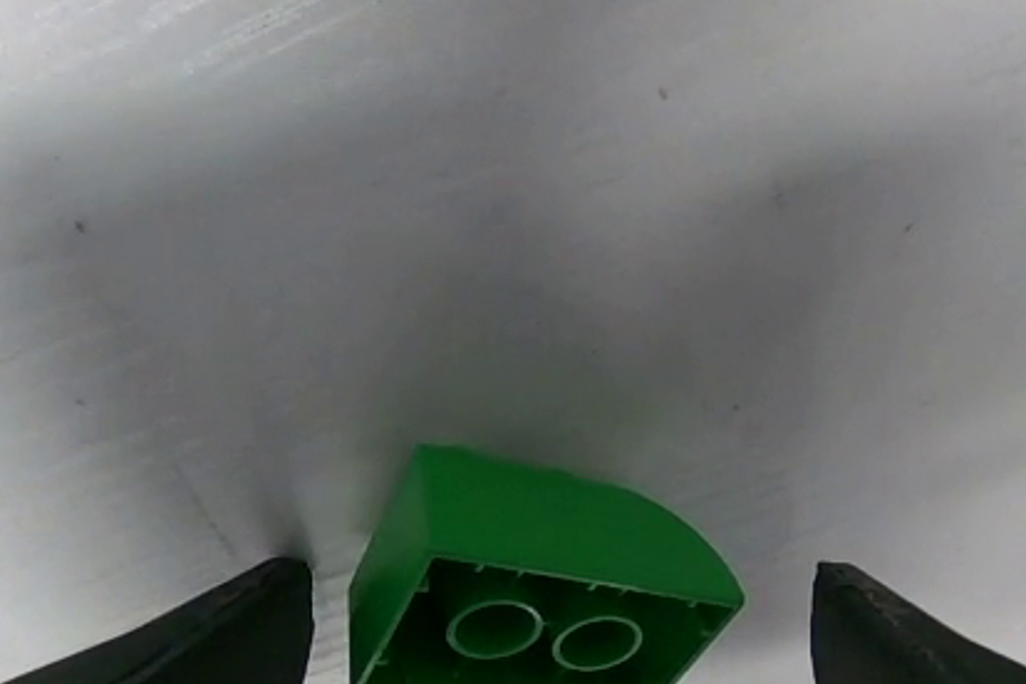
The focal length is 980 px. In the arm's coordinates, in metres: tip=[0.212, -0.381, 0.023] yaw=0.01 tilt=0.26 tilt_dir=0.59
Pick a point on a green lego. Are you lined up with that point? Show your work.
Green lego: pixel (529, 588)
Going straight down, the gripper lands at: (556, 582)
Error right in the picture ≈ -0.006 m
Error up in the picture ≈ 0.013 m
Picture right, in the arm's axes = (cos(yaw), sin(yaw)) = (cos(0.01), sin(0.01)) = (1.000, 0.010)
Picture up, in the arm's axes = (-sin(yaw), cos(yaw)) = (-0.010, 1.000)
Move = error right * picture right + error up * picture up = -0.006 * (1.000, 0.010) + 0.013 * (-0.010, 1.000) = (-0.006, 0.013) m
New position = tip + move = (0.212, -0.381) + (-0.006, 0.013) = (0.206, -0.368) m
Length of the move = sqrt((-0.006)^2 + 0.013^2) = 0.014 m
Lined up (within 0.02 m)? 0.014 < 0.02, so yes
